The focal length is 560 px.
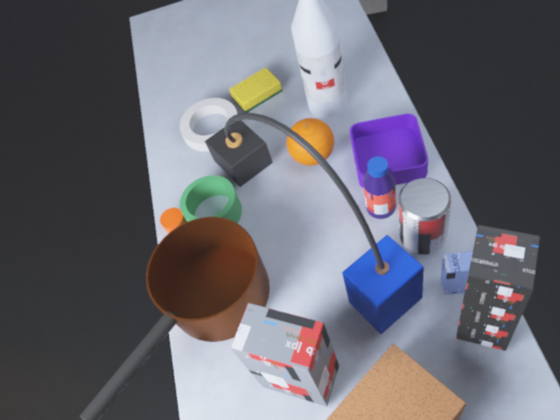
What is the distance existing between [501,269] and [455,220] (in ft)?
0.927

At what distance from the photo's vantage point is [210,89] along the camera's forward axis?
1.152 meters

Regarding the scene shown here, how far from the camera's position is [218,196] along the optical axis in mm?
1001

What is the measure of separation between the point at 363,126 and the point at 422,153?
0.375ft

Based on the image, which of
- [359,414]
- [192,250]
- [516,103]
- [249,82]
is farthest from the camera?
[516,103]

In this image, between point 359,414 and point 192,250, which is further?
point 192,250

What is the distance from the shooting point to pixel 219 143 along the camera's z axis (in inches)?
38.78

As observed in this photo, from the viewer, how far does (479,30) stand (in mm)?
2192

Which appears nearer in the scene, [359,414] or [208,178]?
[359,414]

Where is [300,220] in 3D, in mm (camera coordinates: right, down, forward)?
(35, 17, 940)

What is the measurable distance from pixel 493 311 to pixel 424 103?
4.918 ft

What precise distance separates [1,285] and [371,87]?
1560mm

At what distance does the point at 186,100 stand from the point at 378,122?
0.410m

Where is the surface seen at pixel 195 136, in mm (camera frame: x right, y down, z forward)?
(-160, -140, 1058)

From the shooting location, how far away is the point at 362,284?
0.738 meters

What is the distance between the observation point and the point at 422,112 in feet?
6.652

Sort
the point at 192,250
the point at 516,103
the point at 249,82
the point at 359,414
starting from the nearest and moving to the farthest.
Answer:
the point at 359,414
the point at 192,250
the point at 249,82
the point at 516,103

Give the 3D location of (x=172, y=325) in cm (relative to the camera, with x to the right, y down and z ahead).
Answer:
(-15.1, 16.3, 78.7)

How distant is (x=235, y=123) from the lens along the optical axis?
100.2cm

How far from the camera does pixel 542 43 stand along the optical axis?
82.31 inches

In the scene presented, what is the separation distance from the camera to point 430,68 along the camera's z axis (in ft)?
7.001

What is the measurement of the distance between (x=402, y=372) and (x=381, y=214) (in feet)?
0.903
